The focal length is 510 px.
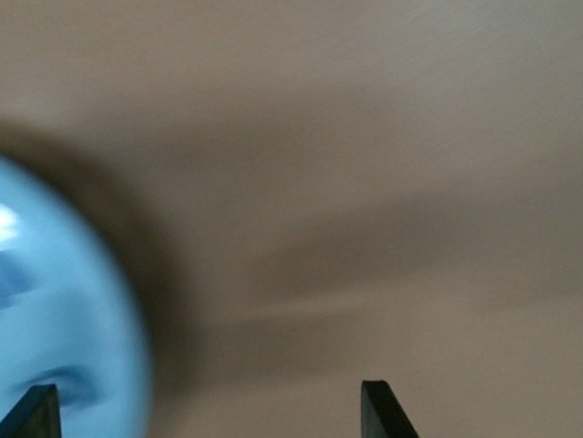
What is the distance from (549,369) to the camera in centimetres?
22.6

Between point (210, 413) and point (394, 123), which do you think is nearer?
point (394, 123)

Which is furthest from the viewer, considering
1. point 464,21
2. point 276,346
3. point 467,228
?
point 276,346

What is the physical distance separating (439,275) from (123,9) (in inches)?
6.58

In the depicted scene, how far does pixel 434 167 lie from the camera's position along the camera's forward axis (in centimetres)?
20.5

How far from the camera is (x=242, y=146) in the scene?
0.21m

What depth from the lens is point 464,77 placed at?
195mm

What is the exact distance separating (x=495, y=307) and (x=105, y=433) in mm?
189

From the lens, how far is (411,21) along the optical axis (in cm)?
19.0

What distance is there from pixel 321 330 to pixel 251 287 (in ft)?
0.12

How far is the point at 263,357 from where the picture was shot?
23.3 cm

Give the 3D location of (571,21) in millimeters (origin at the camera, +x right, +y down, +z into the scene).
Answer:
(99, -70, 187)

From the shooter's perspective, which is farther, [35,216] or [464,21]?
[35,216]

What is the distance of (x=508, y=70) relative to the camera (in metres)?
0.19

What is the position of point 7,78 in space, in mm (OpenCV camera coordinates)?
(-121, -60, 205)

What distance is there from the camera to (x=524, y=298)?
0.715 ft

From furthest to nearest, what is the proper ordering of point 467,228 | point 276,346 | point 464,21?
point 276,346, point 467,228, point 464,21

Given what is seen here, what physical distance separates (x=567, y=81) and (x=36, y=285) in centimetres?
23.4

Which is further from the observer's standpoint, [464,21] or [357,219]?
[357,219]

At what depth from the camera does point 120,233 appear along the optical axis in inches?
8.68

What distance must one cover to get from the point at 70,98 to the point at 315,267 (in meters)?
0.12

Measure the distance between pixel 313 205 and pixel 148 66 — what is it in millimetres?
88

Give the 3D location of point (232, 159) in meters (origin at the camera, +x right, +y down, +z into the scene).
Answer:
(-0.025, -0.025, 0.209)
